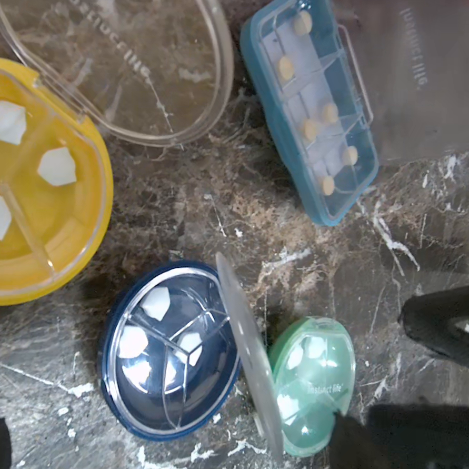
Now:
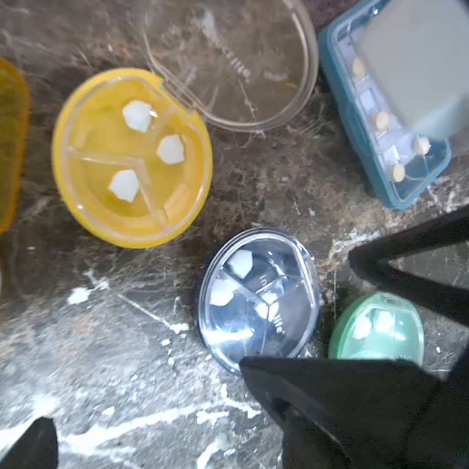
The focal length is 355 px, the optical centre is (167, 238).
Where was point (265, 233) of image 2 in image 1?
[184, 267]
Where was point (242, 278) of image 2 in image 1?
[158, 321]
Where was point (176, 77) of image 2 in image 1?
[59, 71]
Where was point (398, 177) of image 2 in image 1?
[328, 190]
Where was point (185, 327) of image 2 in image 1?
[89, 388]
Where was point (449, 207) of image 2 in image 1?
[375, 217]
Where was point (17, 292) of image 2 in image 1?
out of view
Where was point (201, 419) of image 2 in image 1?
out of view
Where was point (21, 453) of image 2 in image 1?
on the gripper
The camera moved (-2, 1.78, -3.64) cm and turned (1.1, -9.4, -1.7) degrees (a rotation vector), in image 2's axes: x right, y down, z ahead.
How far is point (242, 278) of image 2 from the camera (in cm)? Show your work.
Match in image 1: (158, 321)
Lens distortion: small, but non-square pixels can throw off triangulation
Depth: about 19.4 cm
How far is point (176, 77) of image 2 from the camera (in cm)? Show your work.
Match in image 1: (59, 71)
Lens distortion: small, but non-square pixels can throw off triangulation
Depth: about 18.0 cm
